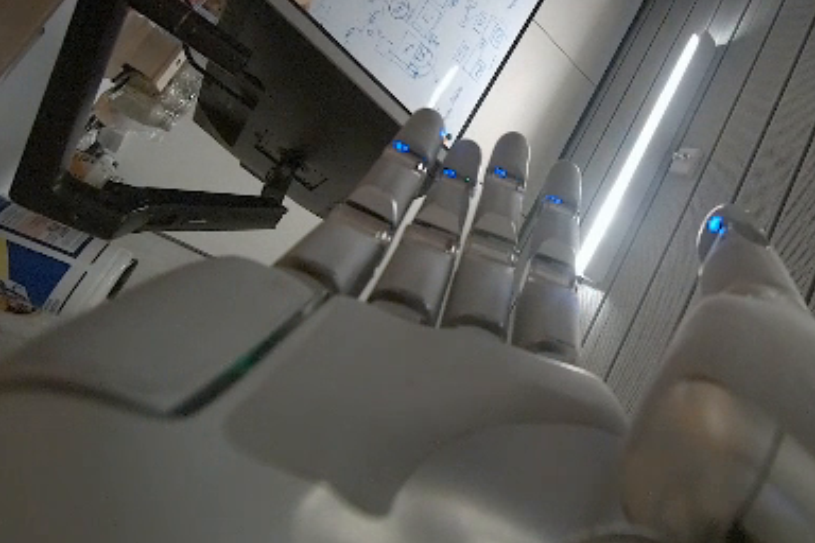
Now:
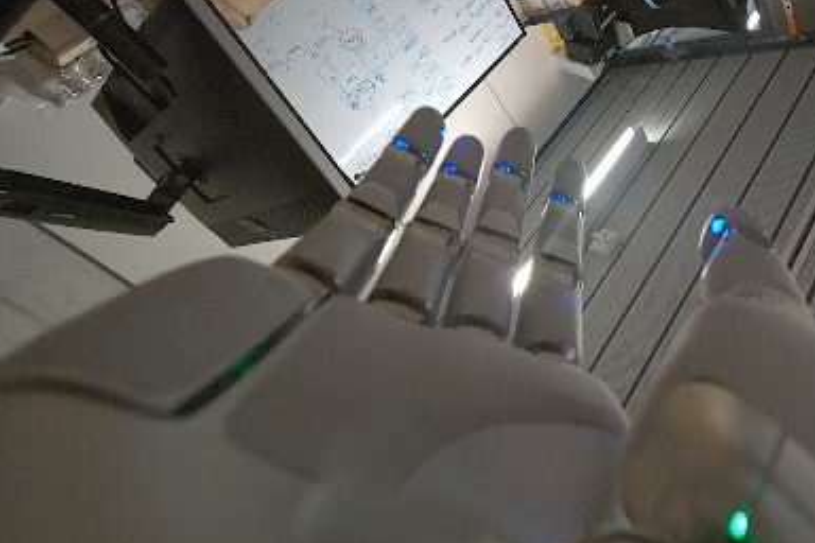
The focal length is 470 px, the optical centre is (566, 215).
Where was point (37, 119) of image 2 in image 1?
[154, 147]
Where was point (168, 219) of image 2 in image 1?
[282, 210]
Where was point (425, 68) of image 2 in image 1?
[474, 21]
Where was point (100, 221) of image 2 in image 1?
[227, 221]
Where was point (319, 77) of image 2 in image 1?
[378, 53]
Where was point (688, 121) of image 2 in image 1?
[759, 11]
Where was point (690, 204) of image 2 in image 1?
[777, 99]
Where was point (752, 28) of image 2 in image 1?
out of view
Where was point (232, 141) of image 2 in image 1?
[322, 122]
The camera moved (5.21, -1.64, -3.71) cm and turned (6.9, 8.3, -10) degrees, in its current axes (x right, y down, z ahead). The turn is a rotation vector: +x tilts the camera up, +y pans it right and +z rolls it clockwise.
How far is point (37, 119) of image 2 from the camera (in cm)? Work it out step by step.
Match in image 1: (154, 147)
Lens distortion: small
With the camera's turn undone = (154, 147) rotated by (-6.9, -8.3, 10) degrees = (43, 112)
Shift in y = 112 − 119 = -7 px, too small to triangulate
Estimated depth ≈ 165.0 cm
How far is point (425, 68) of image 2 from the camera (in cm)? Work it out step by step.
Match in image 1: (474, 21)
Lens distortion: small, but non-square pixels can throw off triangulation
Estimated depth ≈ 219.3 cm
